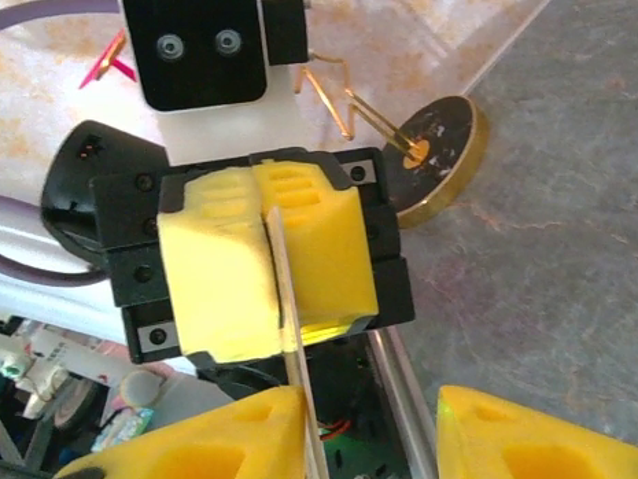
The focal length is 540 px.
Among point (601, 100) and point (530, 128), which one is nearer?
point (601, 100)

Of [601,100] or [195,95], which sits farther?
[601,100]

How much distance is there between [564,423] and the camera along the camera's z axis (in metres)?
0.074

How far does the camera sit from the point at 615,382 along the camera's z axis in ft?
0.954

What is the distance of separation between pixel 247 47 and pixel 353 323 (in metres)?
0.101

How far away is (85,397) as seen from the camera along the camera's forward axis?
58.51 inches

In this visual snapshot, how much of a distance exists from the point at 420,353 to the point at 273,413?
1.196 feet

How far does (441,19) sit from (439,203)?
0.266m

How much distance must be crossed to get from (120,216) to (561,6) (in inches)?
20.11

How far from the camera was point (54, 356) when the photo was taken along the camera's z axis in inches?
33.01

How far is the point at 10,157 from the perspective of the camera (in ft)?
2.108

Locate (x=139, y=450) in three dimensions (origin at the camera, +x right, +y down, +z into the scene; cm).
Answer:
(-2.3, 2.7, 7.3)

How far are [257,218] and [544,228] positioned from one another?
1.051 ft

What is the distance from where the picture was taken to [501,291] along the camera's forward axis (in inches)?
15.45

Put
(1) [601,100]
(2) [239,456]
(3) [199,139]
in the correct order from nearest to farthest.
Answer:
(2) [239,456] < (3) [199,139] < (1) [601,100]

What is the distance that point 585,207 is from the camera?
36.7 cm

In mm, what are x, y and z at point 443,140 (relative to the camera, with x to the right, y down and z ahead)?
(125, -99, 524)

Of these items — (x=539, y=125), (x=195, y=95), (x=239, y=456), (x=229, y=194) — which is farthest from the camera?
(x=539, y=125)

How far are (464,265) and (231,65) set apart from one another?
31.0 cm

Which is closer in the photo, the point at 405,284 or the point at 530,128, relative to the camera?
the point at 405,284

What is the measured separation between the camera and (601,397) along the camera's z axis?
0.962 feet

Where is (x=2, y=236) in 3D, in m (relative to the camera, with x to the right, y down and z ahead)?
(-0.180, -0.002, 0.323)

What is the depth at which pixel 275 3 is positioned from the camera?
0.579 feet
